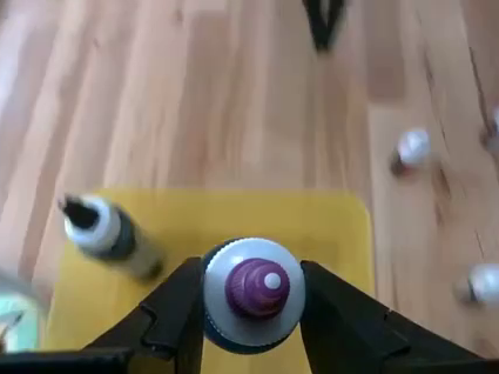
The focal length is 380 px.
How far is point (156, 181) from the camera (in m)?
0.320
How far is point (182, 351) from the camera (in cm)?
6.8
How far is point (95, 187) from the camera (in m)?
0.326
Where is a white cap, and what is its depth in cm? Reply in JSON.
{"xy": [413, 148], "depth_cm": 25.9}
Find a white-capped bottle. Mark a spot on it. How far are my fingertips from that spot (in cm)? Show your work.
Where the fingertips would meet: pixel (262, 282), depth: about 11.0 cm
White-capped bottle: pixel (102, 231), depth: about 21.0 cm
Forward = object depth - fingertip depth = 21.0 - 11.0 = 10.0 cm
Right of the fingertips: about -7.9 cm
Down from the fingertips: about -1.1 cm
Distance = sqrt(forward^2 + right^2 + down^2) = sqrt(10.0^2 + (-7.9)^2 + (-1.1)^2) = 12.8 cm
